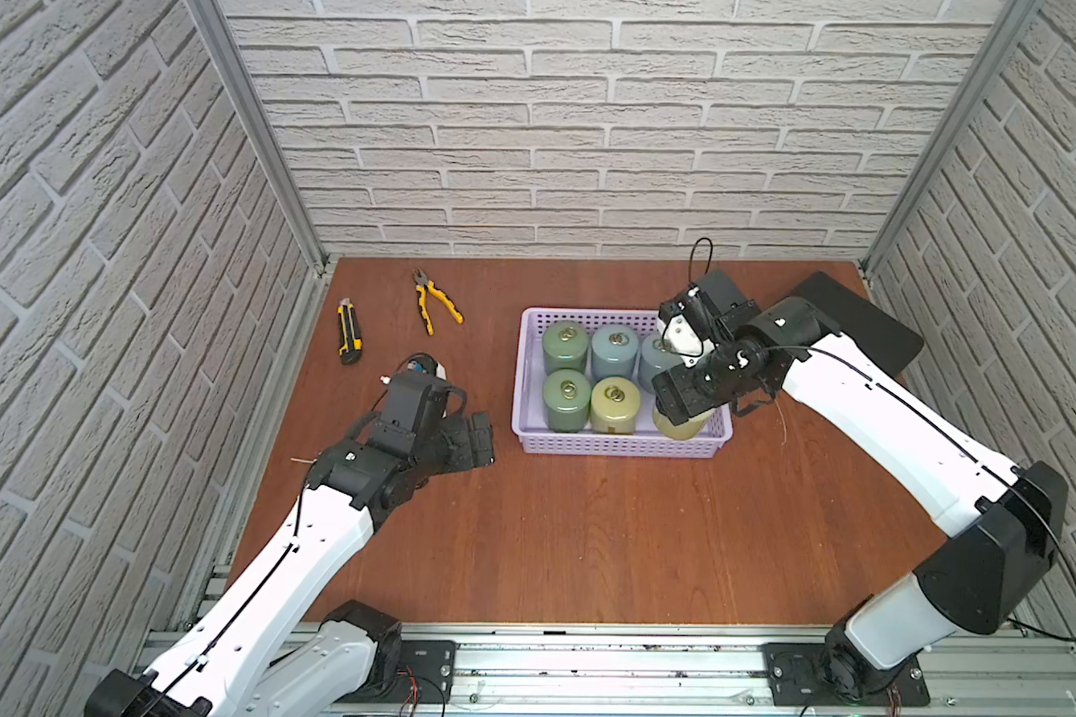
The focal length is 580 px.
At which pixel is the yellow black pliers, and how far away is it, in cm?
(424, 285), 116.3 cm
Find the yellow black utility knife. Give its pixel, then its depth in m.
(350, 347), 1.068 m
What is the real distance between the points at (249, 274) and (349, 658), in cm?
67.1
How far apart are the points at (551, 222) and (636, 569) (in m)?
0.675
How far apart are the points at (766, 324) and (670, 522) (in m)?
0.452
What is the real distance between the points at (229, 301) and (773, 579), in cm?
94.6
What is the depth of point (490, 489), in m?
0.918
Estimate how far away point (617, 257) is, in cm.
125.4
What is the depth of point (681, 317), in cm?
64.7
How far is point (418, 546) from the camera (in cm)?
86.0
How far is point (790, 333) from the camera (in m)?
0.546
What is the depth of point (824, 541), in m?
0.870
